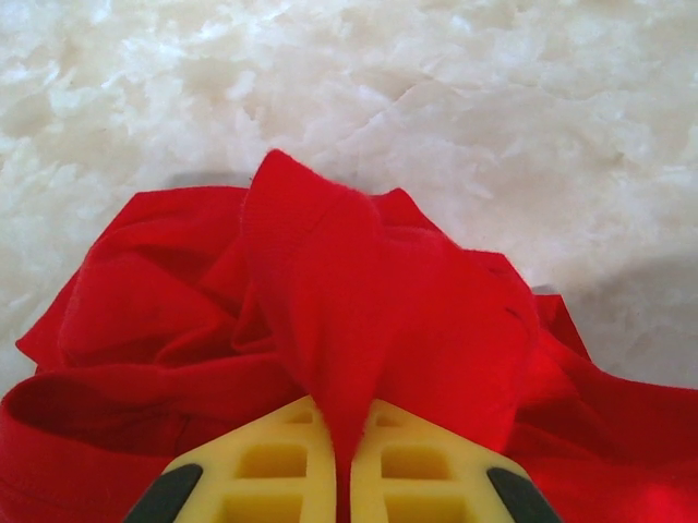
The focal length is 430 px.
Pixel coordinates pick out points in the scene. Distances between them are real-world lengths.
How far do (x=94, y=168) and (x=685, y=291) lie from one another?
0.366 metres

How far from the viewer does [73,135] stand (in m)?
0.292

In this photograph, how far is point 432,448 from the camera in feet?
0.235

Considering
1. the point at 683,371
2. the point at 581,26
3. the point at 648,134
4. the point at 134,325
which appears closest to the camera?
the point at 134,325

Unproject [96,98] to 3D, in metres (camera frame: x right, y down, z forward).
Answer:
(-0.173, -0.118, 0.300)

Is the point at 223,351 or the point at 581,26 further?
the point at 581,26

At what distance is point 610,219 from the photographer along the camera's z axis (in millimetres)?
248

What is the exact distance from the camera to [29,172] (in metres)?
0.285

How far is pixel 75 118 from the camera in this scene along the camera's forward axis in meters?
0.296

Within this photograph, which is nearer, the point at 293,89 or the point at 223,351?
the point at 223,351

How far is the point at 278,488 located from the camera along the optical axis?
0.060 meters

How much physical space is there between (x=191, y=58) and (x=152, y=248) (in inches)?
6.95

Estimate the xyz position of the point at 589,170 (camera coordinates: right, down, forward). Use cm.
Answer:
(15.1, -5.8, 25.8)

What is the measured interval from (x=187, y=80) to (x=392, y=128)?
0.489 feet

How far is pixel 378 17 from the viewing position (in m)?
0.304

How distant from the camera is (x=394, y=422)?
8.1 centimetres

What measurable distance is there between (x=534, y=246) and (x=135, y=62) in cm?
30.0

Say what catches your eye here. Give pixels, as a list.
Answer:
- t-shirt (328, 283)
